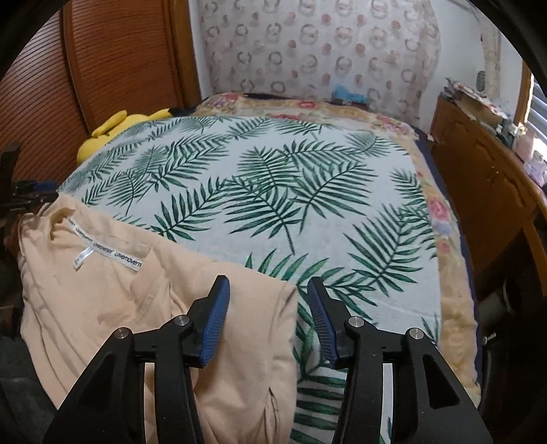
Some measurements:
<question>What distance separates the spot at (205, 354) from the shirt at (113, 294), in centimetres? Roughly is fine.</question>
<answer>14 centimetres.</answer>
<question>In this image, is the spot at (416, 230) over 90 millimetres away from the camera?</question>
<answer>Yes.</answer>
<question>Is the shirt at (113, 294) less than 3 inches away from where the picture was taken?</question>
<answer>No.</answer>
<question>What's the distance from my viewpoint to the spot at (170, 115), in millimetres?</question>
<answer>776 millimetres.</answer>
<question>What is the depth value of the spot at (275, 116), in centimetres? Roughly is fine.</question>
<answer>107 centimetres.</answer>
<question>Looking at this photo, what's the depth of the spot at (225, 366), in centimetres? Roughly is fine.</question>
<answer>11 centimetres.</answer>
